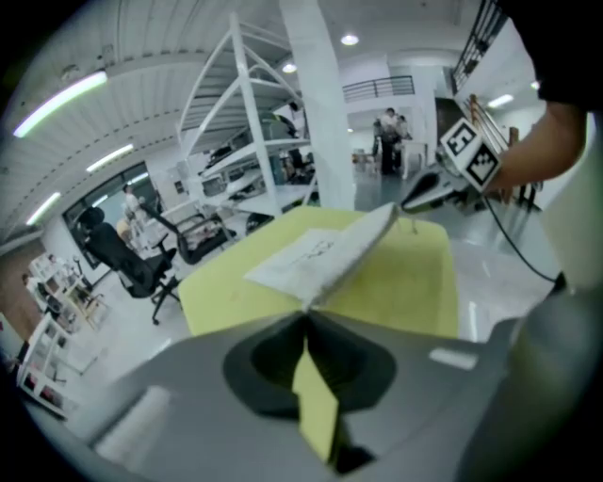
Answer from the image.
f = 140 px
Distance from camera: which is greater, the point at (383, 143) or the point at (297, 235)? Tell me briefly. It's the point at (383, 143).
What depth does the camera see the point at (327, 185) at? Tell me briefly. The depth is 42.0 inches.
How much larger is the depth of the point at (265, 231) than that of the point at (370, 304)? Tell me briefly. Estimated 12.2 inches.
